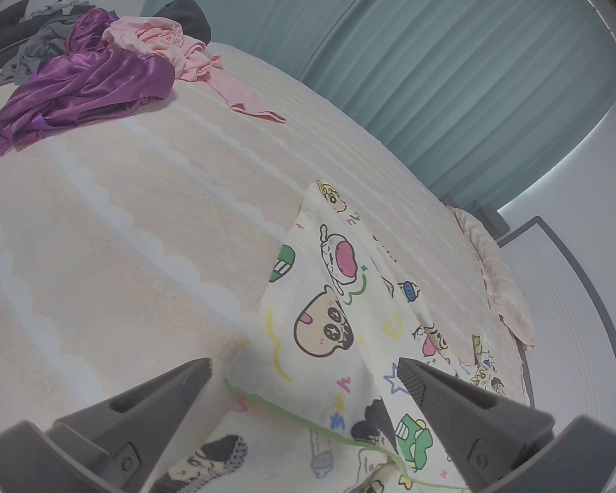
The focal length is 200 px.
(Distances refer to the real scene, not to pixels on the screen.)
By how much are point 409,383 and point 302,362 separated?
0.056m

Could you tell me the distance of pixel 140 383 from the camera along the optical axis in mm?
60

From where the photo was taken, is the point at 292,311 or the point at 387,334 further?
the point at 387,334

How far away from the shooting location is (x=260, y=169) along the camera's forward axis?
0.204 meters

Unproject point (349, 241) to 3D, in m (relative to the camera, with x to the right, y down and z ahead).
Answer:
(0.037, -0.004, 0.182)

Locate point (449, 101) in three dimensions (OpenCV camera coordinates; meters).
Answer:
(0.820, -0.854, 0.882)

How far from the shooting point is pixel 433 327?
17.4 centimetres

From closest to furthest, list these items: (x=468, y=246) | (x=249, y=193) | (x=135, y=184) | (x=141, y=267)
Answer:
(x=141, y=267) < (x=135, y=184) < (x=249, y=193) < (x=468, y=246)

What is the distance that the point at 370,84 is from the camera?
3.176 feet

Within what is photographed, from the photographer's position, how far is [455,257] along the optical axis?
0.473m

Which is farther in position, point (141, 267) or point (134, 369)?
point (141, 267)

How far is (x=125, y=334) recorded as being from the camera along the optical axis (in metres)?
0.068

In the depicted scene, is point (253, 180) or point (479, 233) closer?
point (253, 180)

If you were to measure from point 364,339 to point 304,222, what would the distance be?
0.354ft

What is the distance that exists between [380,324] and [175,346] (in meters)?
0.139

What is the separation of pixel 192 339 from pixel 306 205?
14.8 centimetres

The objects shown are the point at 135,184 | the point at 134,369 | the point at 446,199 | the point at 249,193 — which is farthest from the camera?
the point at 446,199

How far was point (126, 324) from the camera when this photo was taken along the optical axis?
0.071 meters

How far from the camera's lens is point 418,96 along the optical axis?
92.7cm

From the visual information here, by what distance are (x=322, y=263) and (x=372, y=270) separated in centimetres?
4.9

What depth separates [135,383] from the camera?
0.059 metres

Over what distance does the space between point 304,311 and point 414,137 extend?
53.87 inches

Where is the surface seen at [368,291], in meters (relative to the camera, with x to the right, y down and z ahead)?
(0.050, 0.036, 0.159)
